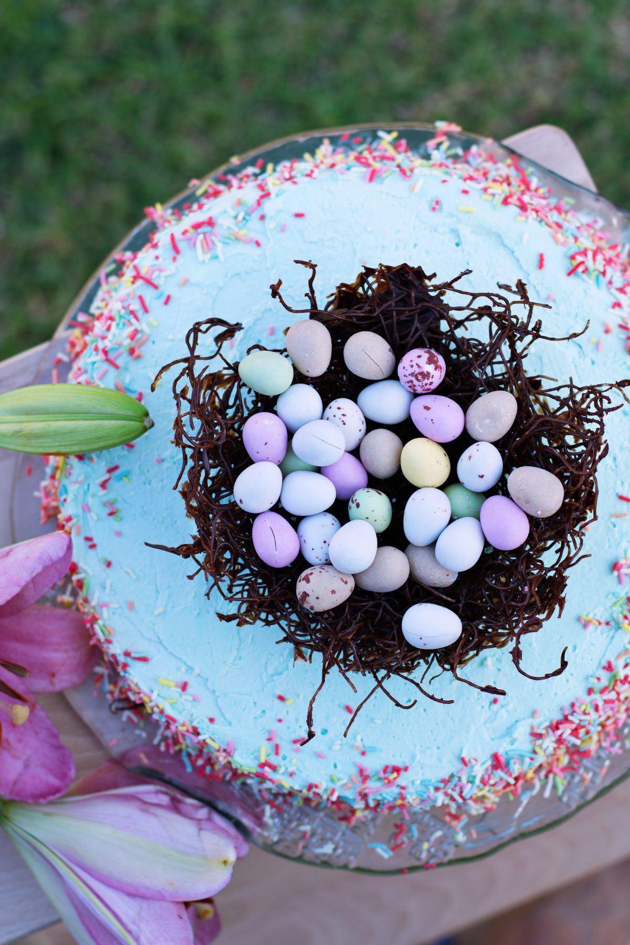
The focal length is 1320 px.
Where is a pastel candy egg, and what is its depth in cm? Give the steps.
Location: (426, 515)
Edge pixels: (413, 543), (437, 489)
Apparent span = √((437 − 413)² + (543 − 489)²) = 59 px
Real span ≈ 2.4 cm
Distance from the camera = focal length × real span ÷ apparent span = 1320 × 2.4 ÷ 59 = 53.7 cm
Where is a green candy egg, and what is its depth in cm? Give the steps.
Location: (266, 373)
Edge pixels: (239, 365), (292, 380)
Apparent span = √((292 − 239)² + (380 − 365)²) = 55 px
Real span ≈ 2.2 cm
Distance from the camera = focal length × real span ÷ apparent span = 1320 × 2.2 ÷ 55 = 52.8 cm
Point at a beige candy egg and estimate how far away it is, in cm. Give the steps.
Location: (535, 491)
Edge pixels: (510, 473), (559, 506)
Apparent span = √((559 − 510)² + (506 − 473)²) = 59 px
Real span ≈ 2.4 cm
Distance from the camera = focal length × real span ÷ apparent span = 1320 × 2.4 ÷ 59 = 53.7 cm
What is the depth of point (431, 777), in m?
0.608
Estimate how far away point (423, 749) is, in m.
0.606
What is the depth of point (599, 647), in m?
0.608
